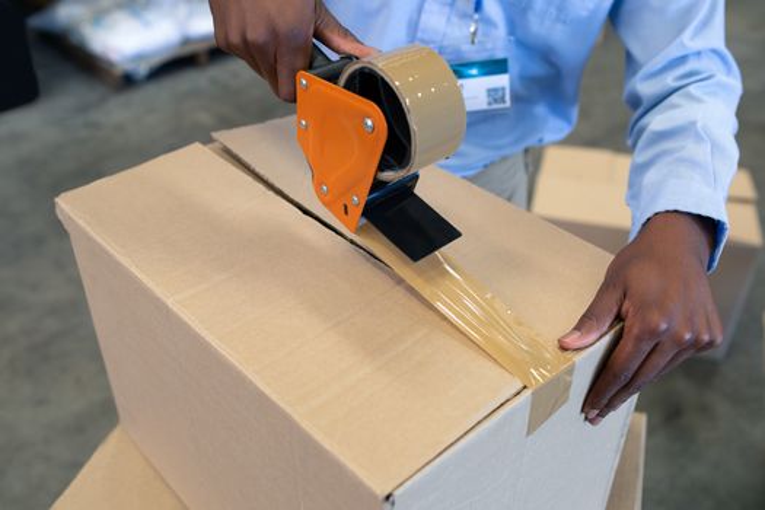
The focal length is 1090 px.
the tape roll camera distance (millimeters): 831
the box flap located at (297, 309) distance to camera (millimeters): 921
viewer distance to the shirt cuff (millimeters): 999
